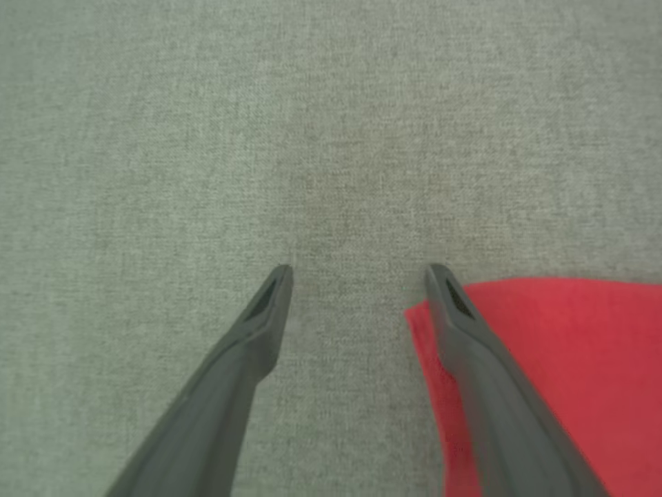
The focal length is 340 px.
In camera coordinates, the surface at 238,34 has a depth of 13 centimetres.
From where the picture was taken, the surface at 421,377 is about 10 centimetres away.
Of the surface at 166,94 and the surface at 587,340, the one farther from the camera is the surface at 166,94.
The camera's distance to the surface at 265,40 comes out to 12 centimetres.
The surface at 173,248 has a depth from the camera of 12 centimetres.
